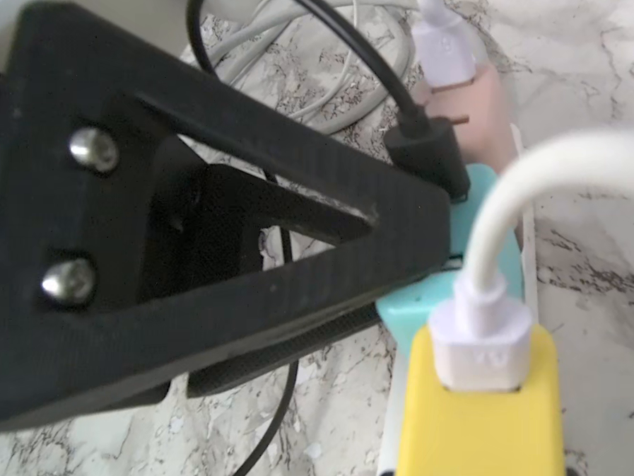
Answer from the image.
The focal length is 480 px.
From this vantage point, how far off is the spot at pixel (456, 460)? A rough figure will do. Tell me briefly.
Estimated at 7cm.
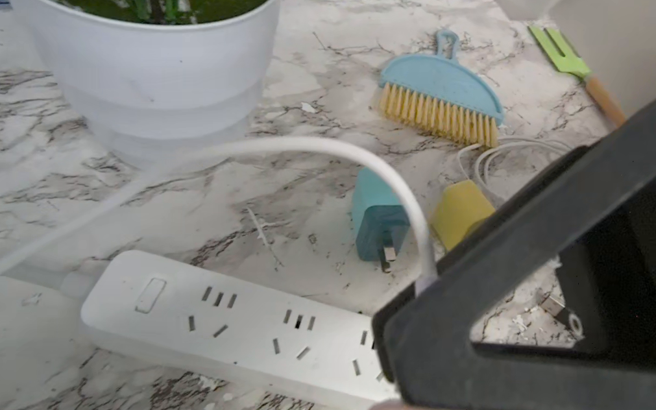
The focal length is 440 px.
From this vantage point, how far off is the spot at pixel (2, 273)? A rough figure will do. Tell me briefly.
Estimated at 26cm.
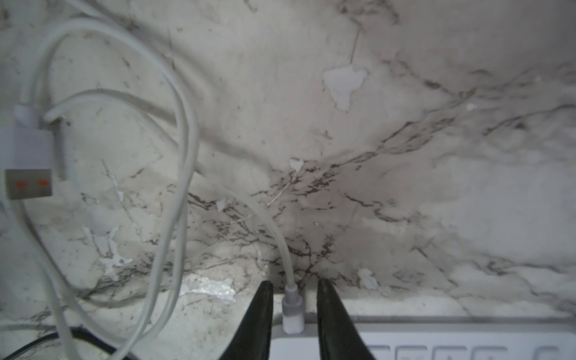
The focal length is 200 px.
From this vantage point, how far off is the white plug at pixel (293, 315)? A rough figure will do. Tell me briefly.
Estimated at 9cm.
